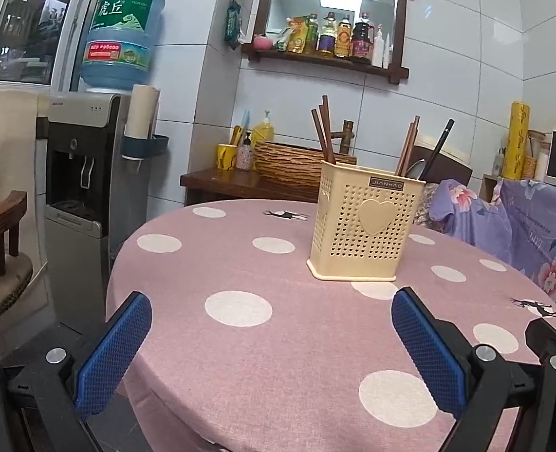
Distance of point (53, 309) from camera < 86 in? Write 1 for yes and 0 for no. 1
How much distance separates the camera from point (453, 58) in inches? around 43.1 in
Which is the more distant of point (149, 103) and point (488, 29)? point (488, 29)
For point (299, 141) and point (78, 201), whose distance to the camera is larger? point (299, 141)
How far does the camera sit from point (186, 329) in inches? around 10.0 in
